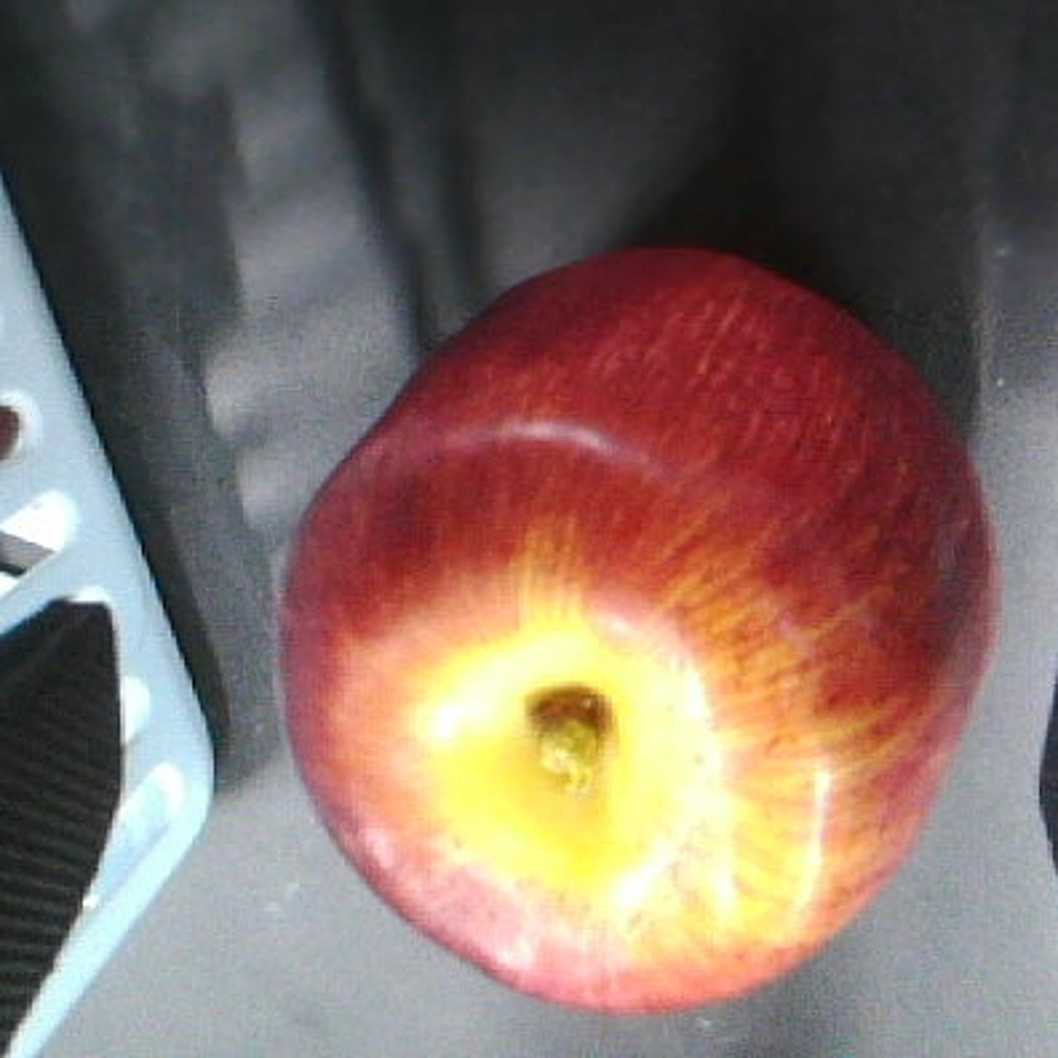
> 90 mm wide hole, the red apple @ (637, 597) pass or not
yes
